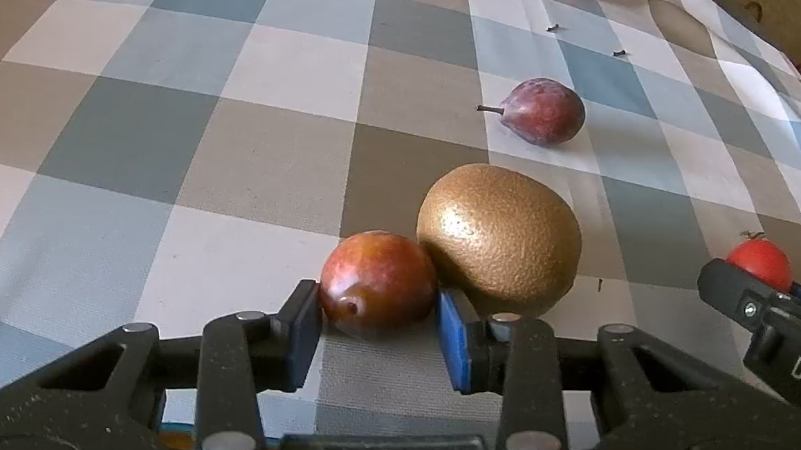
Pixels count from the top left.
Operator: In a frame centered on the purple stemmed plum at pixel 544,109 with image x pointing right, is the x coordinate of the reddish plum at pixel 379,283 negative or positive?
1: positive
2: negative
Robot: 2
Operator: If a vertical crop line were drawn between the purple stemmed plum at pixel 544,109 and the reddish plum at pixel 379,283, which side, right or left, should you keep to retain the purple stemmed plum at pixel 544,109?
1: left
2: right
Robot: 2
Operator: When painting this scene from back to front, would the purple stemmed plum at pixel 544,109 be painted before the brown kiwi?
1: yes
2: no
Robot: 1
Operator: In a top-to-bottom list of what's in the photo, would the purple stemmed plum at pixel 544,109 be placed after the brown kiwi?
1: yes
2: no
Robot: 2
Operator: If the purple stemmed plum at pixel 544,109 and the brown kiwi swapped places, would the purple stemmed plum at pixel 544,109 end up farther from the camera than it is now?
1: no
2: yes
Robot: 1
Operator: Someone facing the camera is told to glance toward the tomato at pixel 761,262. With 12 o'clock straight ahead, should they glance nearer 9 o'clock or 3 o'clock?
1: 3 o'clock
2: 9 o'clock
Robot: 2
